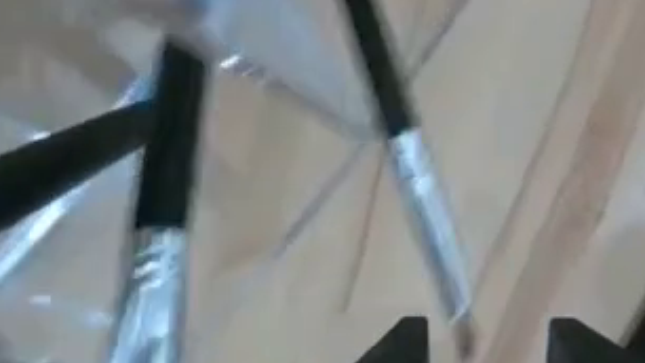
Input: What depth would a depth sensor at the camera report for pixel (365, 332)?
Output: 28.2cm.
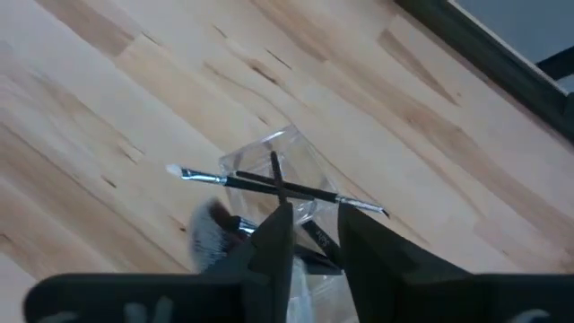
Input: What depth would a depth sensor at the camera report for pixel (364, 252)?
Output: 7.8cm.
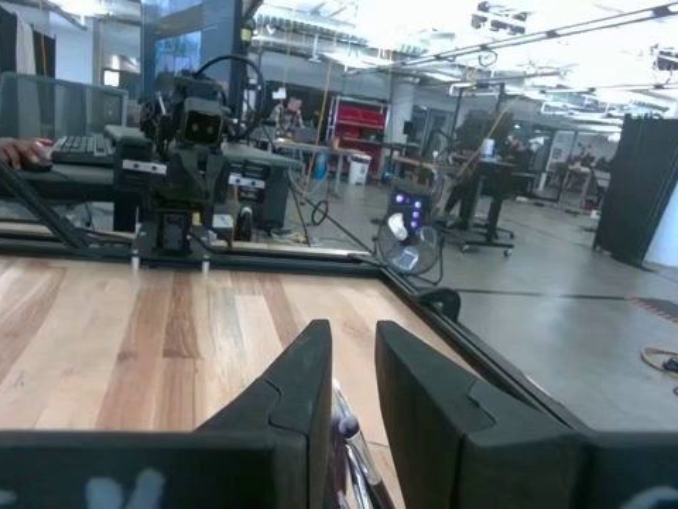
Input: What depth would a depth sensor at the camera report for pixel (625, 386)?
Output: 256.2cm.
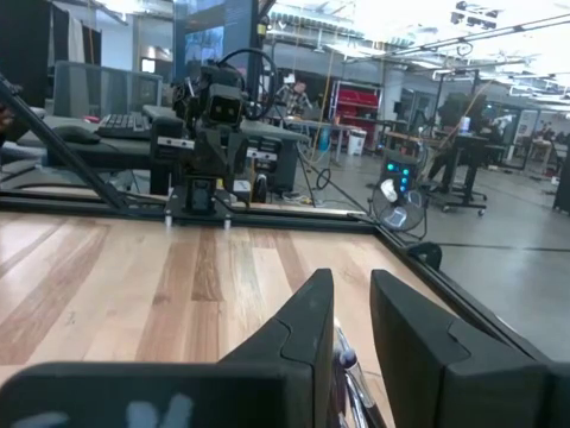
Input: What depth would a depth sensor at the camera report for pixel (286, 44)?
Output: 501.0cm.
